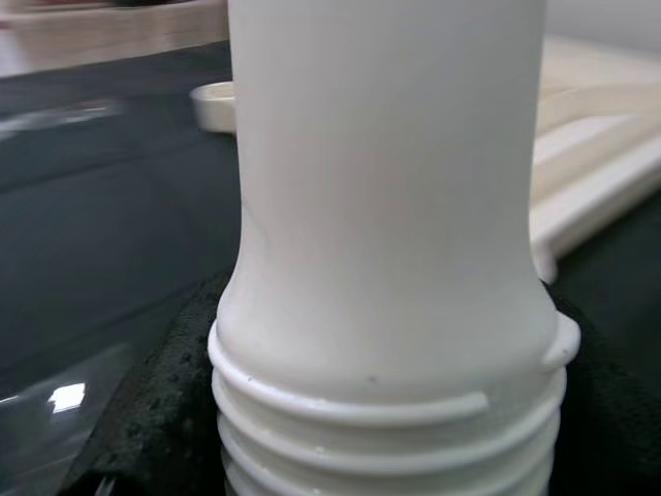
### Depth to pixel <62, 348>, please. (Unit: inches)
about 9.6 in

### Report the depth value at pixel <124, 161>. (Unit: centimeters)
about 41.4 cm

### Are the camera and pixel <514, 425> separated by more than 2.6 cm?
yes

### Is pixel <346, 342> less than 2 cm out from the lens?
no

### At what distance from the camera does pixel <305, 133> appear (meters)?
about 0.058 m

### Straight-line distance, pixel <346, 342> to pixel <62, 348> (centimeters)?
about 25.2 cm

